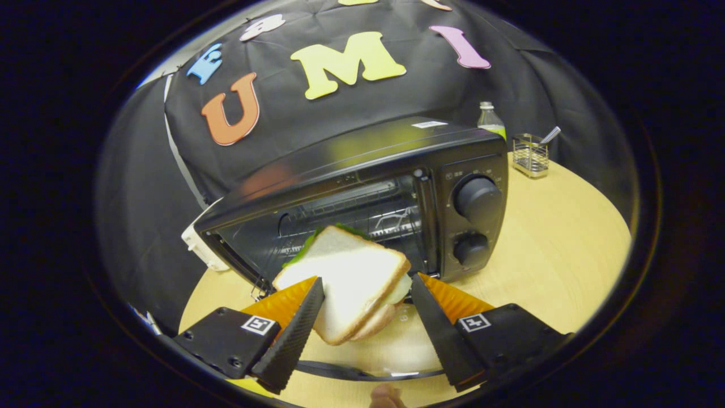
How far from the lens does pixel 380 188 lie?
1.223ft

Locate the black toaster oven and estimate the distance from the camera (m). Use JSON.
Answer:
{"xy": [363, 170], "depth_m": 0.109}

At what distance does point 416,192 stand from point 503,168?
2.72 inches

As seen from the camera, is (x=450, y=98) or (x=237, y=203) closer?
(x=237, y=203)

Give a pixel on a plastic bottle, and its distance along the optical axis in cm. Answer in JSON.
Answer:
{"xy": [490, 119], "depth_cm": 24.9}

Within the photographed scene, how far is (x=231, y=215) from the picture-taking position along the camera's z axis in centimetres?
13.6

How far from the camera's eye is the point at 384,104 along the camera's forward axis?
18.20 inches

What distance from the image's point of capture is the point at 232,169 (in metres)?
0.56

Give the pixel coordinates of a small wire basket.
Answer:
(532, 154)

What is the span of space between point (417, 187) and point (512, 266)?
0.20 meters

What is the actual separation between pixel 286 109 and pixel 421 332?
696 millimetres

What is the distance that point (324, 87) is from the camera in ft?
1.45

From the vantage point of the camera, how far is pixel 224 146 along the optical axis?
0.51 meters

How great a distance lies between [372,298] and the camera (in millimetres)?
125

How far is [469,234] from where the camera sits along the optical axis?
0.14 metres

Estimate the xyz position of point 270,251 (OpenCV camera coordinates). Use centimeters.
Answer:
(-15.4, 7.3, 26.1)

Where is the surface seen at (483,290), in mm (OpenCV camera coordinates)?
(139, 109, 172)

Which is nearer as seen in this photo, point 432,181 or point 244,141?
point 432,181

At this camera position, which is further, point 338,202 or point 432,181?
point 338,202

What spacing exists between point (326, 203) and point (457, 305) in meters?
0.35
